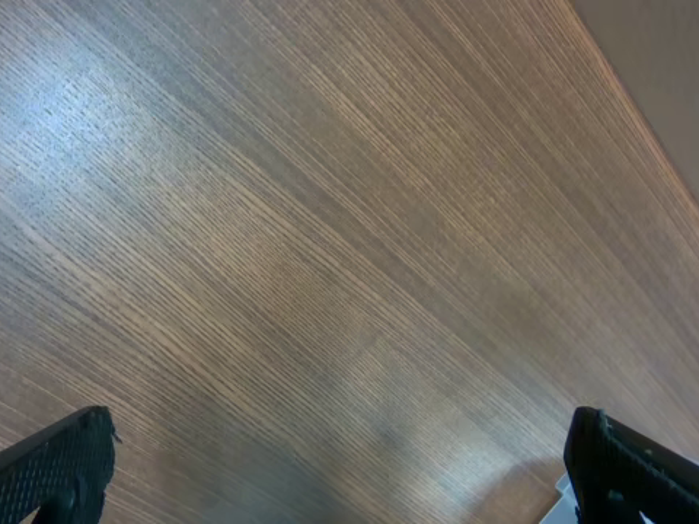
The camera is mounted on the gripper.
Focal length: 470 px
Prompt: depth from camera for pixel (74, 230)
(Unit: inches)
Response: About 9.9 inches from the camera.

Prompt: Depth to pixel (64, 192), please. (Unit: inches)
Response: Close to 9.7 inches.

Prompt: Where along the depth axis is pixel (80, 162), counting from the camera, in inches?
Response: 9.8 inches or so.

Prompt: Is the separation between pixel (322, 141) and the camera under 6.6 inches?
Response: No

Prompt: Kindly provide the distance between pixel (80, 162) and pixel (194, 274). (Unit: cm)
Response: Around 8.4 centimetres, point to point.

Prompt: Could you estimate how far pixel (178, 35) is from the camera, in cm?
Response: Maybe 26.2 centimetres.

